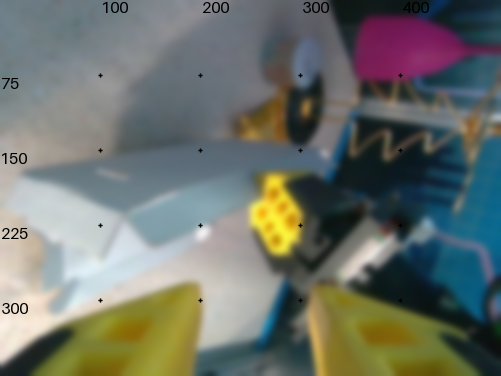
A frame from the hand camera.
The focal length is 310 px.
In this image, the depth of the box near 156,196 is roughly 159 mm.
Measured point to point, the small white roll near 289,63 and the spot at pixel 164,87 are 193 mm apart.
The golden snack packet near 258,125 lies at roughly 466 mm from the camera.
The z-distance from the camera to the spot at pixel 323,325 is 75 mm.
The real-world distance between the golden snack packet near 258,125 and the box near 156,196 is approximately 328 mm.
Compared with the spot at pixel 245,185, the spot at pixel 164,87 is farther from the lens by 149 mm.
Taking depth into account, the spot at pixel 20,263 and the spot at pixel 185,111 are 240 mm apart.
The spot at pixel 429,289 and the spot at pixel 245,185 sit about 123 mm from each other.
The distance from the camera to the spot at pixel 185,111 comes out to 390 mm.
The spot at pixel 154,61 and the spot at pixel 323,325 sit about 339 mm from each other.
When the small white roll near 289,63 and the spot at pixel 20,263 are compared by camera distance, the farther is the small white roll near 289,63.
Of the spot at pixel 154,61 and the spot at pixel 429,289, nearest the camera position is the spot at pixel 429,289.
